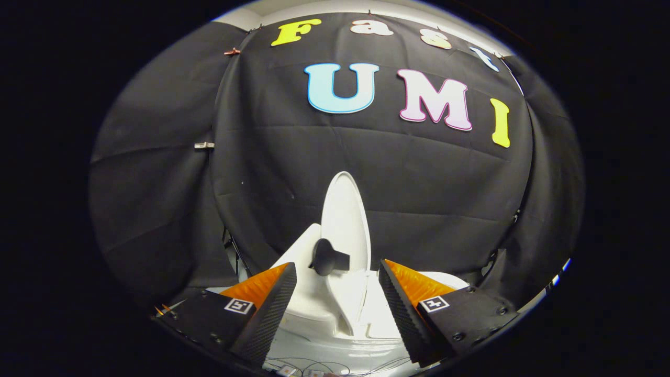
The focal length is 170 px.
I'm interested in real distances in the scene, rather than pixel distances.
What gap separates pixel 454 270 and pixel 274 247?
113.4 cm

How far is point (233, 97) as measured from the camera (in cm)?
60.1

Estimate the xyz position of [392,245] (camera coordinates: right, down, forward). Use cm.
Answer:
(26.2, 28.1, 78.5)

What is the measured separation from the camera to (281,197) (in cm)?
76.9

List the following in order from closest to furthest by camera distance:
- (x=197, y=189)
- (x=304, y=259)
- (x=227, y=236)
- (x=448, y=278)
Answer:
(x=304, y=259) → (x=448, y=278) → (x=197, y=189) → (x=227, y=236)

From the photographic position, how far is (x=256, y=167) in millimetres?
734

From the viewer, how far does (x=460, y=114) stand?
21.59 inches

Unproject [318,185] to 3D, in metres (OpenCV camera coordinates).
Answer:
(-0.090, -0.051, 0.729)

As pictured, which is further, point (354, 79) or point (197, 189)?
point (197, 189)

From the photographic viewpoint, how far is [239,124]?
2.191 feet

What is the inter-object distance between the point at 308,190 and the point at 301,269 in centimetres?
45.3

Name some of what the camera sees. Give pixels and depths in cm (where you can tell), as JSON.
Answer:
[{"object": "black cloth wall", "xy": [418, 173], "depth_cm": 67.1}, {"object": "white toilet", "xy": [313, 309]}, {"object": "small clip", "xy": [204, 145], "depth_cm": 60.3}, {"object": "black knob-like handle", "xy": [327, 256]}]

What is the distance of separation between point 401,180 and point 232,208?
2.827ft

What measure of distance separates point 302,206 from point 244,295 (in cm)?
69.5

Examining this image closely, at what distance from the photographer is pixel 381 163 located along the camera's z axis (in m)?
0.678

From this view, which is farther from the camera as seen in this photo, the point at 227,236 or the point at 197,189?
the point at 227,236

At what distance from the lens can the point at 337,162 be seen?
0.693 m

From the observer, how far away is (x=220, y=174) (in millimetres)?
717
